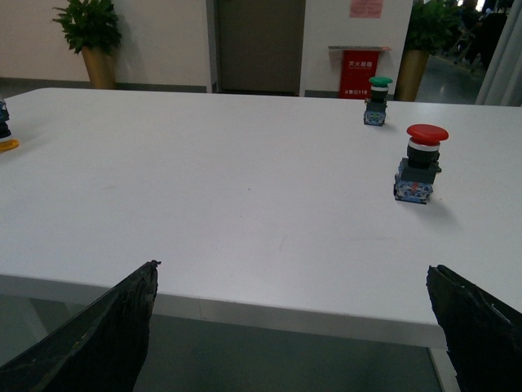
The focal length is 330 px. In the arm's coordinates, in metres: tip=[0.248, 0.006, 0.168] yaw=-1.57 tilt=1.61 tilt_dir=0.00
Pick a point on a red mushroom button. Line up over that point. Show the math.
Red mushroom button: pixel (422, 164)
Where the gripper would land: below the image
Offset right in the image ≈ 0.144 m
Offset up in the image ≈ 0.211 m
Image right, in the arm's axes = (cos(yaw), sin(yaw)) = (cos(-1.57), sin(-1.57)) = (0.001, -1.000)
Image up, in the arm's axes = (-sin(yaw), cos(yaw)) = (1.000, 0.001)
Move = offset right × image right + offset up × image up = 0.144 × (0.001, -1.000) + 0.211 × (1.000, 0.001) = (0.211, -0.144) m
Goal = tip + move = (0.248, 0.006) + (0.211, -0.144) = (0.459, -0.138) m
Length of the move = √(0.211² + (-0.144)²) = 0.255 m
Lined up already (within 0.02 m)? 0.255 ≥ 0.02, so no
